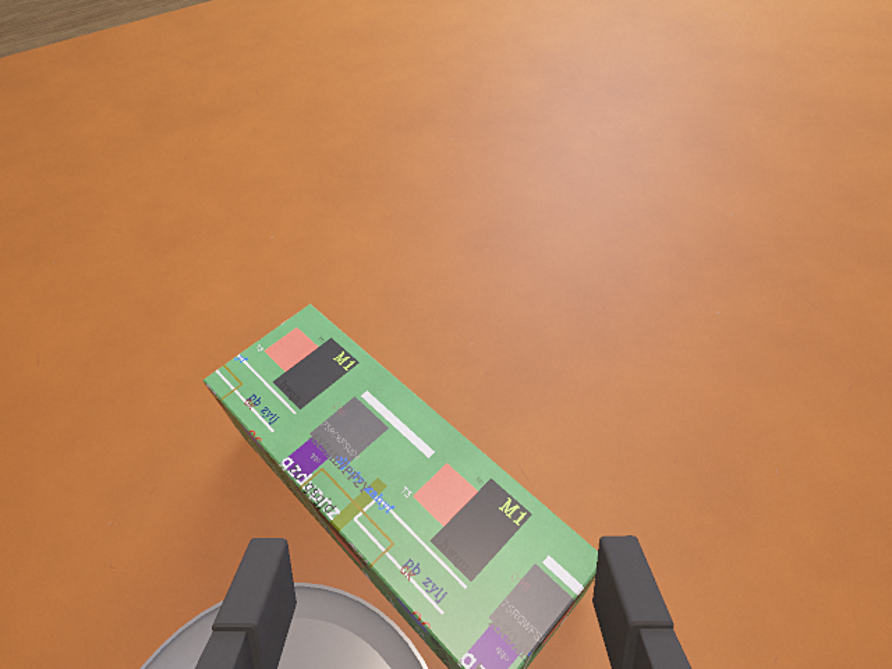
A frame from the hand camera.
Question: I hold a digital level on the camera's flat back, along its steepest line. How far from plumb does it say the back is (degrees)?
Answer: about 53°

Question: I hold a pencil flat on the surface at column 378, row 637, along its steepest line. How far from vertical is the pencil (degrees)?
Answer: about 64°

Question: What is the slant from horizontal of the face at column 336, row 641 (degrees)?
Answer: about 0°

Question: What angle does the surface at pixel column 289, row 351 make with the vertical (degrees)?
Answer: about 90°

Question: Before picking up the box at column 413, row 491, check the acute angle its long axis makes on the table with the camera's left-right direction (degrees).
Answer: about 45°

